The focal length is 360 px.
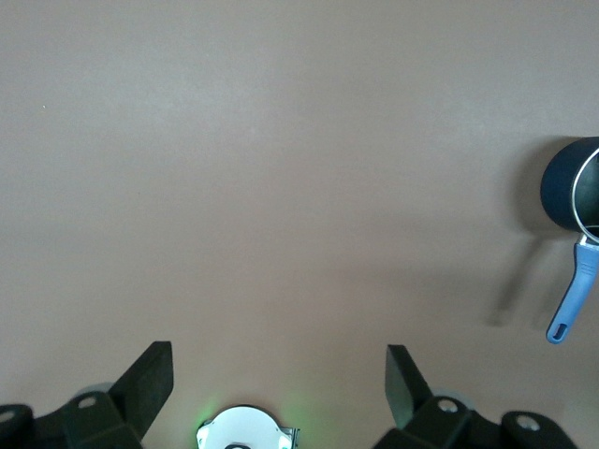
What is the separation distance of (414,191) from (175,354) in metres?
0.533

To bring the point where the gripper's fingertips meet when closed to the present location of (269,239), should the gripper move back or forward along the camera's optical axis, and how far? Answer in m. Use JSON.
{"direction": "forward", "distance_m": 0.477}

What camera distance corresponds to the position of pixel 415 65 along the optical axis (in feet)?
1.908

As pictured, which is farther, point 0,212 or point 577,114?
point 0,212

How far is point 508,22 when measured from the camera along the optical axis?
56.8cm

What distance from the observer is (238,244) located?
64.4 cm

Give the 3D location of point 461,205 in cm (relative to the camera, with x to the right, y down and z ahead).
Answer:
(27.6, -4.0, 62.5)

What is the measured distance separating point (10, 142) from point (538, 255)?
3.081 ft

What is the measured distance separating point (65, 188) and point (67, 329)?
26.9 cm

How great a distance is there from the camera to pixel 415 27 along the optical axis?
0.570 meters

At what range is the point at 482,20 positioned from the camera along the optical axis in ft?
1.861

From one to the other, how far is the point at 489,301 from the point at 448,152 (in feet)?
0.929

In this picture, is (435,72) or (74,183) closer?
(435,72)

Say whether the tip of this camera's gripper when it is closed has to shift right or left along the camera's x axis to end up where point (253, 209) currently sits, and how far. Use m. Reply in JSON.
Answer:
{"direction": "left", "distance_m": 0.075}

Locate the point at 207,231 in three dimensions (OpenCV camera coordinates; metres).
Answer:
(-0.168, 0.005, 0.640)

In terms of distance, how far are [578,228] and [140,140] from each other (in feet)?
2.359

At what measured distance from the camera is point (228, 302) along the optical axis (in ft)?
2.185

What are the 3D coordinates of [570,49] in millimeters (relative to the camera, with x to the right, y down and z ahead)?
(427, -286, 574)

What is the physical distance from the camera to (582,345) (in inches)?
26.56

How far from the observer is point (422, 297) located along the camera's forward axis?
2.164ft

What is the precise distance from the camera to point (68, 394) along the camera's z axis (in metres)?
0.708

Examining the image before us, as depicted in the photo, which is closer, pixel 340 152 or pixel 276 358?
pixel 340 152

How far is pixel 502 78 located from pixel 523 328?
0.448 meters

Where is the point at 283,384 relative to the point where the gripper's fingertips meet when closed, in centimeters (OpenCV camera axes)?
(-2.7, 24.0, 53.4)

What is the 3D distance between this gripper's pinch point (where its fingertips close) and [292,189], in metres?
0.477
